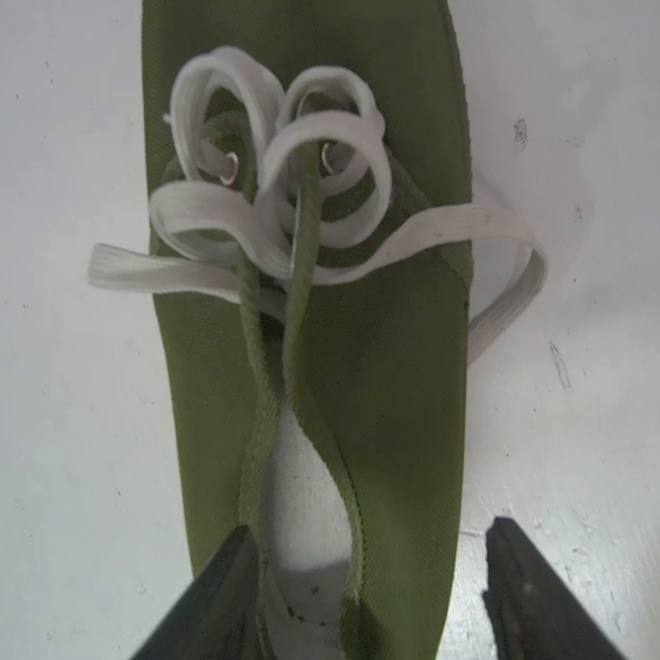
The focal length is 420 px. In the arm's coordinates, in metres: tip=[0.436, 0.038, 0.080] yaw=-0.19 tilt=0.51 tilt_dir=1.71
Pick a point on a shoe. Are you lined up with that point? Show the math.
Shoe: pixel (399, 367)
Spot straight below the gripper: (369, 485)
Error right in the picture: about 0.009 m
Error up in the picture: about 0.033 m
Picture right, in the arm's axes = (cos(yaw), sin(yaw)) = (cos(-0.19), sin(-0.19)) = (0.982, -0.189)
Picture up, in the arm's axes = (-sin(yaw), cos(yaw)) = (0.189, 0.982)
Move = error right * picture right + error up * picture up = 0.009 * (0.982, -0.189) + 0.033 * (0.189, 0.982) = (0.015, 0.031) m
New position = tip + move = (0.436, 0.038) + (0.015, 0.031) = (0.451, 0.069) m
Length of the move = sqrt(0.015^2 + 0.031^2) = 0.034 m
Lined up (within 0.02 m)? 0.034 >= 0.02, so no
